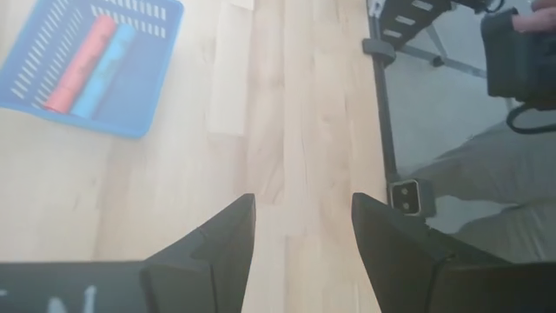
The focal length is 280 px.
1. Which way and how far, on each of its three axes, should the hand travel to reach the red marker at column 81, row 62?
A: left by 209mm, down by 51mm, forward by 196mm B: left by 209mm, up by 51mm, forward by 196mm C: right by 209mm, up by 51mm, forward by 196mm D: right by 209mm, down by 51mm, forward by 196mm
B: left by 209mm, up by 51mm, forward by 196mm
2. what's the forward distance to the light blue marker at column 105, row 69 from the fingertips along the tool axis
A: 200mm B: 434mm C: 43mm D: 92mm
A: 200mm
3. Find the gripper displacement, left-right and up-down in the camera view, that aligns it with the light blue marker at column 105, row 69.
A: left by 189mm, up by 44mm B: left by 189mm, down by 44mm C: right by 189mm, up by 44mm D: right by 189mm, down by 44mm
A: left by 189mm, up by 44mm
